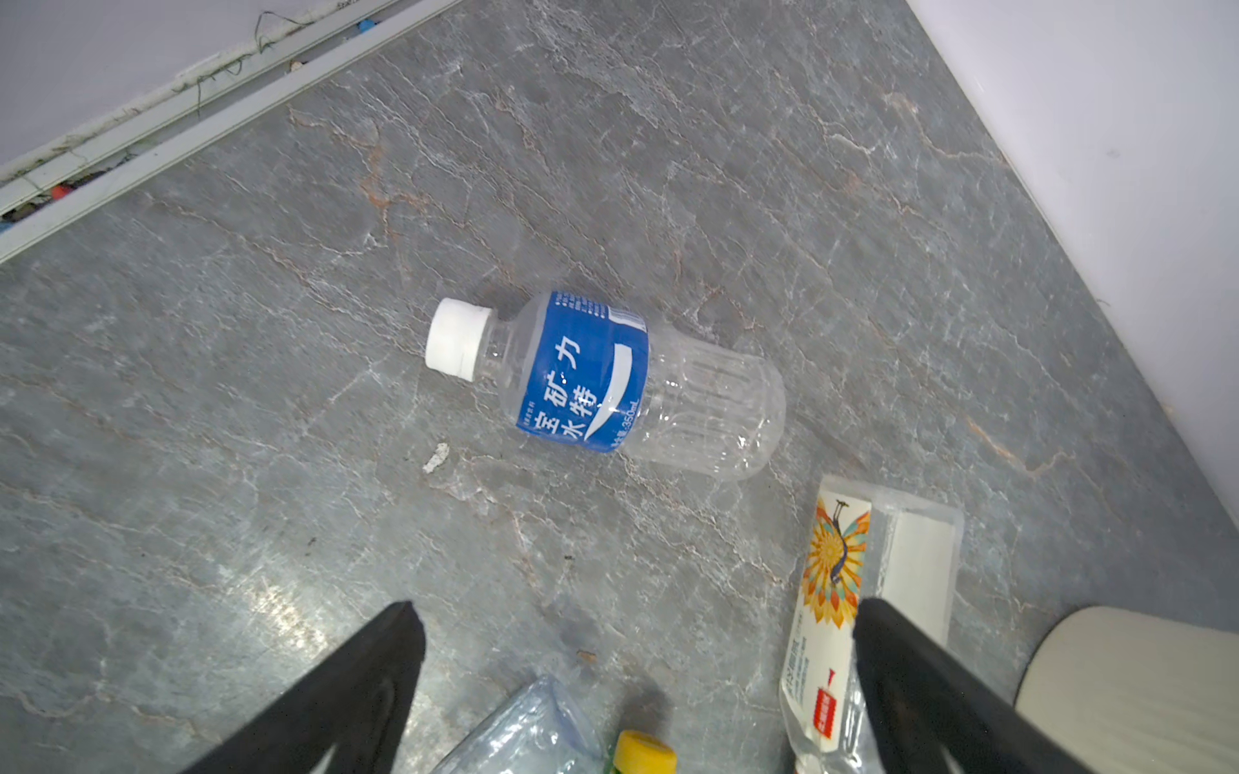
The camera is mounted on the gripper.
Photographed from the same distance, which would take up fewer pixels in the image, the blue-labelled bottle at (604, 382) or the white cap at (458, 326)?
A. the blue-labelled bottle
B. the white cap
B

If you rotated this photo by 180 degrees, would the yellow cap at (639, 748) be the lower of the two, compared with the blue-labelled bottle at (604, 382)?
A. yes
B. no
B

